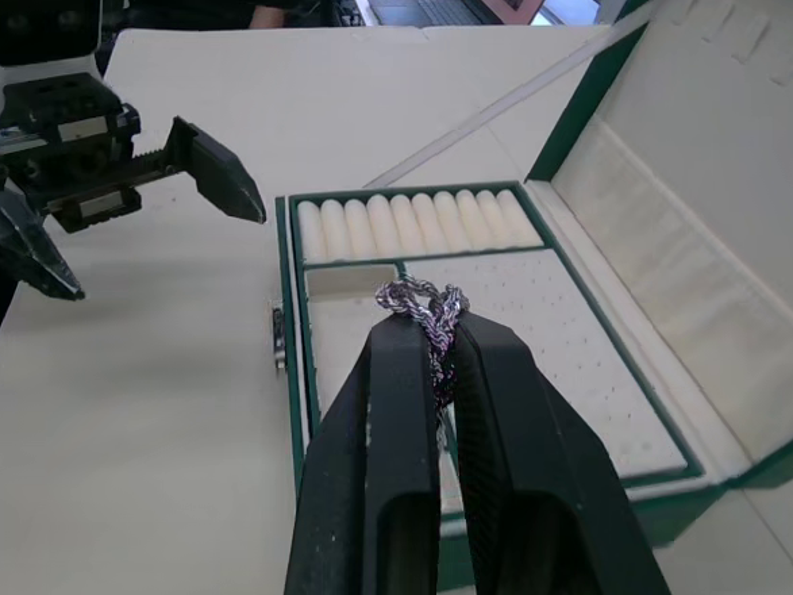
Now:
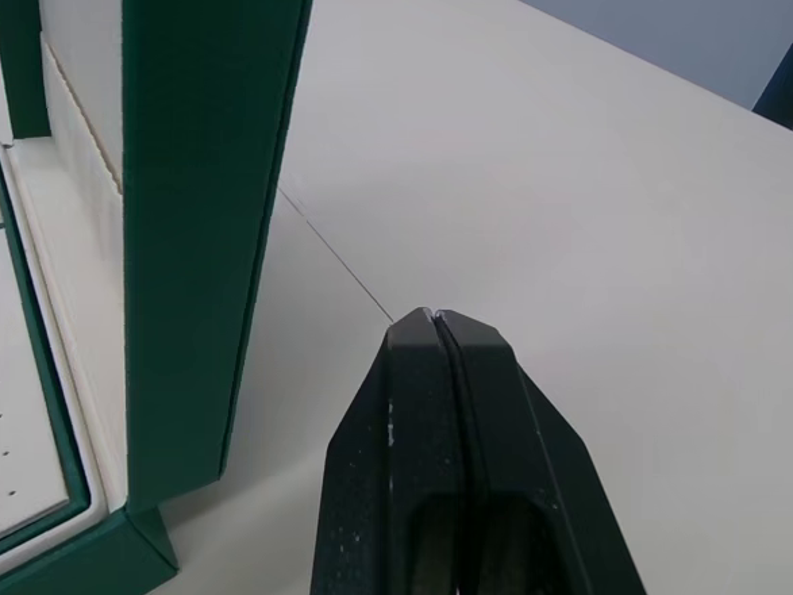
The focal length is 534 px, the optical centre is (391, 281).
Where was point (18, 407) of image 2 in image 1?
[618, 387]
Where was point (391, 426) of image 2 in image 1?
on the gripper
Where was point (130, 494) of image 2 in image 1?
[746, 477]
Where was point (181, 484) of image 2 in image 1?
[765, 483]
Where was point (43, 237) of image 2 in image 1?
[583, 263]
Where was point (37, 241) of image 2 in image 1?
[580, 265]
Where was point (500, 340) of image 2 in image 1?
on the gripper
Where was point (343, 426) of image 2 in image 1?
on the gripper
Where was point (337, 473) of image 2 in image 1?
on the gripper
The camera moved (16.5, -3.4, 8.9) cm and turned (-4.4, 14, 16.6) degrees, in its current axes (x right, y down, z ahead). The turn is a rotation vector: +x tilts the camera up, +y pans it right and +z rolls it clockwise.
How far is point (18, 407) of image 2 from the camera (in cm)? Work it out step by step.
Same point in image 1: (618, 387)
Lens distortion: small
With the camera's turn undone = (618, 387) rotated by (4.4, -14, -16.6) degrees = (489, 294)
Shift in x = 489 - 18 = 471 px
Pixels from centre = 489 - 391 = 98 px
Depth = (focal length · move right - pixels from centre · move ahead) / shift = (534 · 16.5 - 98 · 8.9) / 471 = (8811 - 872.2) / 471 = 7938.8 / 471 = 16.9 cm
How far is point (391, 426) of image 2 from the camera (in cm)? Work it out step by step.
Same point in image 1: it moves with the camera, so can't triangulate
Depth by eye ≈ 6.3 cm
